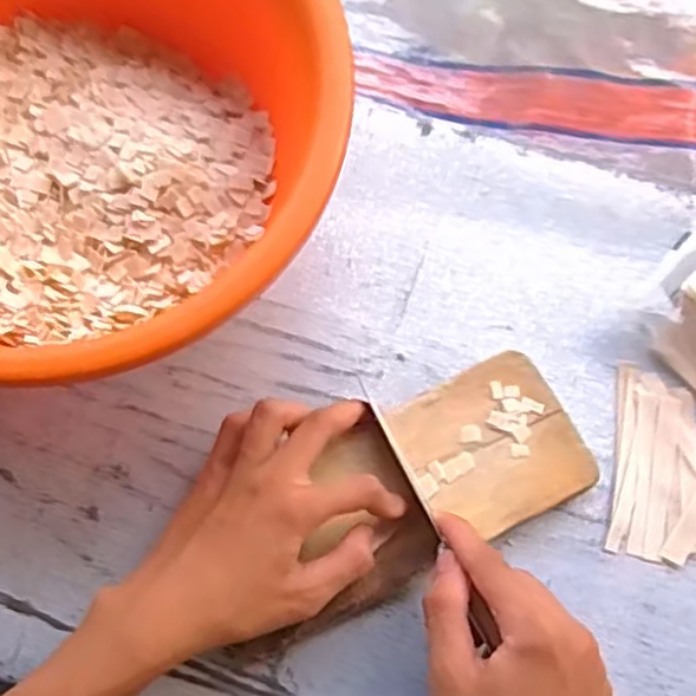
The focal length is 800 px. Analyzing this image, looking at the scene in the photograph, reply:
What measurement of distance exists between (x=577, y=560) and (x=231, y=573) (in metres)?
0.197

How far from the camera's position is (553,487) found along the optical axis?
44.6cm

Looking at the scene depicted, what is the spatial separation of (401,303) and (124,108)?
0.208 metres

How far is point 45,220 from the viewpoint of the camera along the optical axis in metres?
0.478

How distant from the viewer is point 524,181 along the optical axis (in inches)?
21.00

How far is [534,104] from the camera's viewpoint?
634 millimetres

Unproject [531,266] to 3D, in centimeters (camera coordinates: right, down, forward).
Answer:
(10.9, -4.8, 51.3)

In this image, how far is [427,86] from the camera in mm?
657

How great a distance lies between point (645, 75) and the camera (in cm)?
59.0

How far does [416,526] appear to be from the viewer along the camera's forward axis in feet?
1.417

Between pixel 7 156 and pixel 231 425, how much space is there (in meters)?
0.228

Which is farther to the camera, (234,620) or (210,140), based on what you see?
(210,140)

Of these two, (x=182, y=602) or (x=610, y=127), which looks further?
(x=610, y=127)

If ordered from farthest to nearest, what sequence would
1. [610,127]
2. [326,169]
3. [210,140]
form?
[610,127] → [210,140] → [326,169]

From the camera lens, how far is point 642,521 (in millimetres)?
458

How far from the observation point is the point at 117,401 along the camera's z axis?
46.2cm

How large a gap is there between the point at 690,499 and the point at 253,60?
359 millimetres

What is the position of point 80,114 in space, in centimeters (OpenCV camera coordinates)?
(-16.7, -14.4, 49.8)

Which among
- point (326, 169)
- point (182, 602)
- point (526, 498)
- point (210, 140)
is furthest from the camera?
point (210, 140)

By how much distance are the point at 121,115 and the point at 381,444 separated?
25.5 centimetres

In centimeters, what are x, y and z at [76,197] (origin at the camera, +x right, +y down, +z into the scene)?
(-16.2, -8.8, 47.0)

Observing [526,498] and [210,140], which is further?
[210,140]

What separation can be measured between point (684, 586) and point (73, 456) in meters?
0.349
